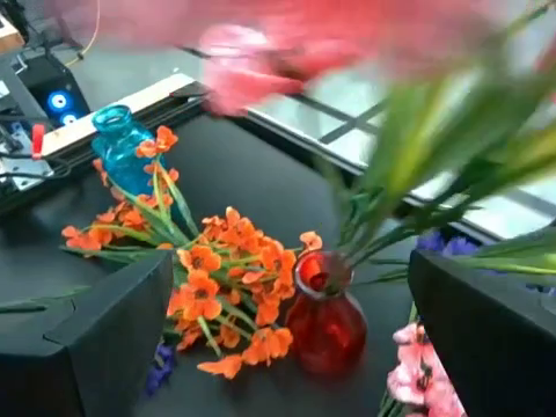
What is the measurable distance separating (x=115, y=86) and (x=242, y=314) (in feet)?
9.191

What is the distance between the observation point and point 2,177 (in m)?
0.505

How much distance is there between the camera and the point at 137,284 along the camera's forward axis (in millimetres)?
80

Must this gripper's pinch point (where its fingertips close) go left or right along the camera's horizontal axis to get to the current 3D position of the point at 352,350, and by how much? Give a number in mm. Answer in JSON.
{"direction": "right", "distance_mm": 51}

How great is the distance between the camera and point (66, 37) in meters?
3.335

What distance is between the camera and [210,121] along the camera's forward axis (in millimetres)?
630

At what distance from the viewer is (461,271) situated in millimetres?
89

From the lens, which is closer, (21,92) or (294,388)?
(294,388)

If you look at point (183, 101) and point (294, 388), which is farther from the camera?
point (183, 101)

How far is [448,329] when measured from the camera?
0.294 feet

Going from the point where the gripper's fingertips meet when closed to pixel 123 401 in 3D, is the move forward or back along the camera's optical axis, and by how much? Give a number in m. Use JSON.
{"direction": "back", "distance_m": 0.034}

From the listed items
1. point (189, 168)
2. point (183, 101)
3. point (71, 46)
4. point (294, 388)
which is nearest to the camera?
point (294, 388)

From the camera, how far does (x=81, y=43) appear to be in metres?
3.334

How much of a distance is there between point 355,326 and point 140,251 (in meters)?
0.257

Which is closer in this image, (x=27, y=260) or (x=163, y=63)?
(x=27, y=260)

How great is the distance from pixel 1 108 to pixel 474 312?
2.727 meters

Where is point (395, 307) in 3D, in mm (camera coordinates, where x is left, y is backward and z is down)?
(-108, -350, 91)

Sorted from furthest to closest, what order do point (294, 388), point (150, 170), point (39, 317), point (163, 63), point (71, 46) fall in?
point (71, 46) > point (163, 63) > point (150, 170) > point (294, 388) > point (39, 317)

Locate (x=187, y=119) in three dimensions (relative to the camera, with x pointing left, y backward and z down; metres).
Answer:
(0.158, -0.643, -0.154)

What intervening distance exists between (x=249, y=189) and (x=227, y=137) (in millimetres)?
136

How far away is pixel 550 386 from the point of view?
6.4 cm

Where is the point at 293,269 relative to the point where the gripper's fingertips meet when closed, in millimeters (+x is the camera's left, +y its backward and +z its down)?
(-5, -161, 26)

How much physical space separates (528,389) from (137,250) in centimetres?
41.6

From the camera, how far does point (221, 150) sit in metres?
0.565

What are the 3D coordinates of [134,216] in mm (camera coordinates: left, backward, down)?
(170, -438, 9)

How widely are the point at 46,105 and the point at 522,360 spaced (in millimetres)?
2185

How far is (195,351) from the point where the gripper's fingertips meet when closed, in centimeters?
27.0
